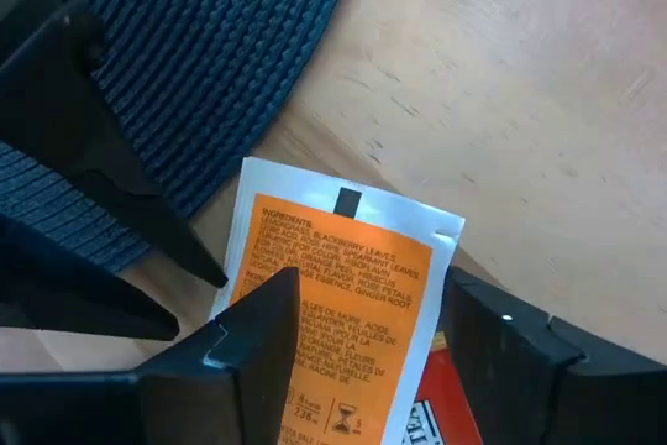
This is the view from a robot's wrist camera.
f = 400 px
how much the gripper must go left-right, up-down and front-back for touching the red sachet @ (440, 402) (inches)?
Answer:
It's 0.7 inches to the right, 1.1 inches down and 0.4 inches back.
